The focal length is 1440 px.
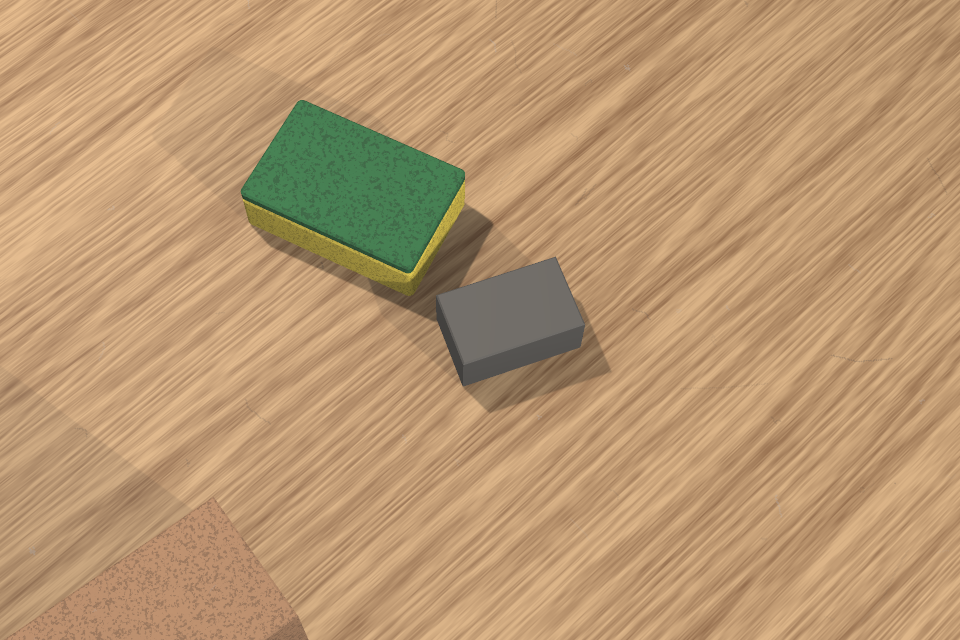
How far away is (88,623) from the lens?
0.545m

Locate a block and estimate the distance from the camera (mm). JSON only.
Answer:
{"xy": [509, 321], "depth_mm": 645}

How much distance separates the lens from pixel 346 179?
2.195 feet

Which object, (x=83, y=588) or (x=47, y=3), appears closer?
(x=83, y=588)

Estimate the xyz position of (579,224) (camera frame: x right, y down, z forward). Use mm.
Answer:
(48, -46, 697)

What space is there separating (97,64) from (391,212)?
0.185 m

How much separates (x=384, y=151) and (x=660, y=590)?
0.779 feet

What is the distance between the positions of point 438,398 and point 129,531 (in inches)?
5.86

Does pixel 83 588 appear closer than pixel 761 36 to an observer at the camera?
Yes

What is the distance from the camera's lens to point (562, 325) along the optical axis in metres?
0.645

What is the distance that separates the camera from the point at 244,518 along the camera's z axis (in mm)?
634

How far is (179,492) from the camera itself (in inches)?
25.13

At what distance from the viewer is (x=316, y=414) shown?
655 mm

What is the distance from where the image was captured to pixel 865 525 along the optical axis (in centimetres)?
63.8

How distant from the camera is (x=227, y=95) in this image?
0.723 meters

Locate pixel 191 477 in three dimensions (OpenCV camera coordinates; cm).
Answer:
(-12.9, 7.0, 64.1)

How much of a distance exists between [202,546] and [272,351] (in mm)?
132

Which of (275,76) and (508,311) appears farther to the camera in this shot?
(275,76)
